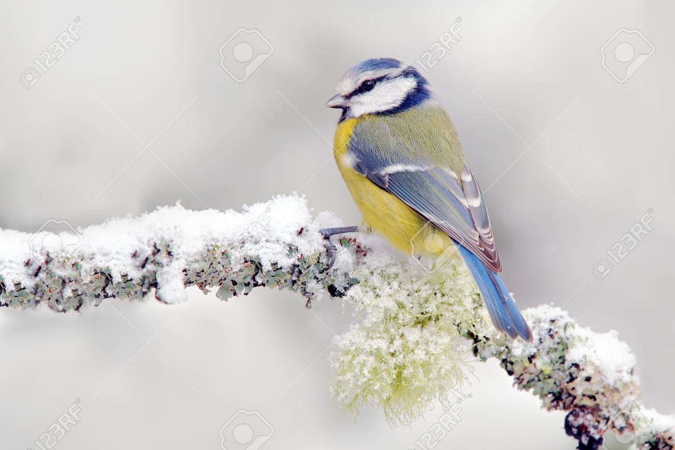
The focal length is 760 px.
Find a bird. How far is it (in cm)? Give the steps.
Pixel: (415, 179)
Edge pixels: (348, 69), (510, 337)
Apparent size = sqrt((510 - 348)**2 + (337 - 69)**2) = 313 px
Real size ~ 10.6 cm
Distance = focal length * real size / apparent size = 760 * 10.6 / 313 = 25.7 cm
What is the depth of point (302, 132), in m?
0.326
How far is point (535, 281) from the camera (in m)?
0.320
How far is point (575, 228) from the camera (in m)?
0.324
